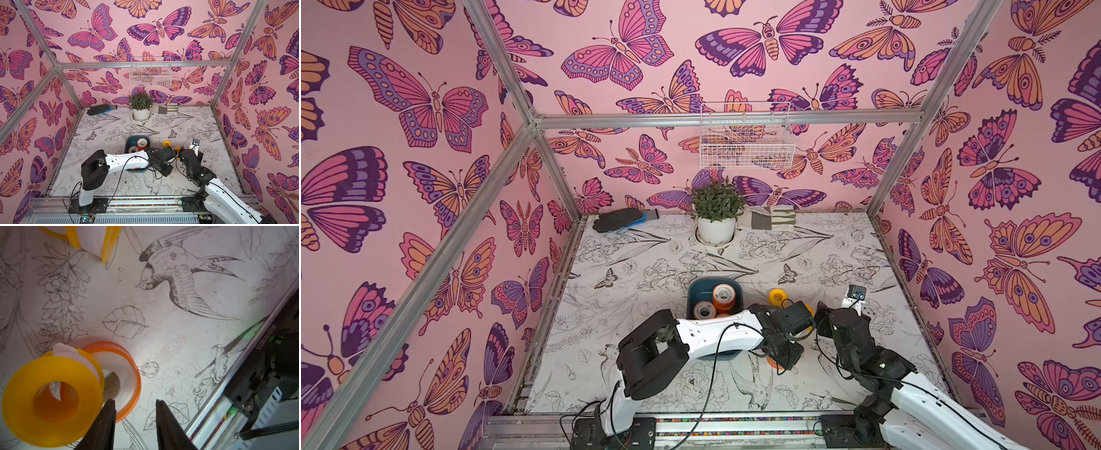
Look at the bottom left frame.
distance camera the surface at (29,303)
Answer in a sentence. Along the camera's viewing axis, the surface at (29,303) is 9.9 cm out.
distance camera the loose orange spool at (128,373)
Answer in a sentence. Along the camera's viewing axis, the loose orange spool at (128,373) is 12.2 cm out.
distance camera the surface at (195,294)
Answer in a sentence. Along the camera's viewing axis, the surface at (195,294) is 15.7 cm out.
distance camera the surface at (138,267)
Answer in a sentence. Along the camera's viewing axis, the surface at (138,267) is 12.9 cm out.
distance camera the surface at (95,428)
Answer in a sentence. Along the camera's viewing axis, the surface at (95,428) is 5.9 cm out.
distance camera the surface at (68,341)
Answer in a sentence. Along the camera's viewing axis, the surface at (68,341) is 11.5 cm out.
